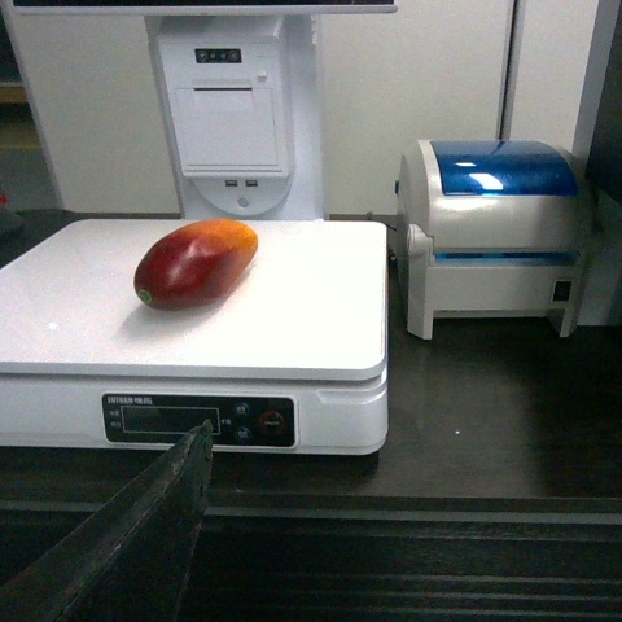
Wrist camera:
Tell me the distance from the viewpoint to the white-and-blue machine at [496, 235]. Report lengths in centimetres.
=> 48.1 centimetres, roughly.
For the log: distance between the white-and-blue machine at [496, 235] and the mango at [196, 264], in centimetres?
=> 26.5 centimetres or so.
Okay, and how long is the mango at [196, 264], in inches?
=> 3.9 inches end to end.
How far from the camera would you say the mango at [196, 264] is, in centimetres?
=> Roughly 37.8 centimetres.
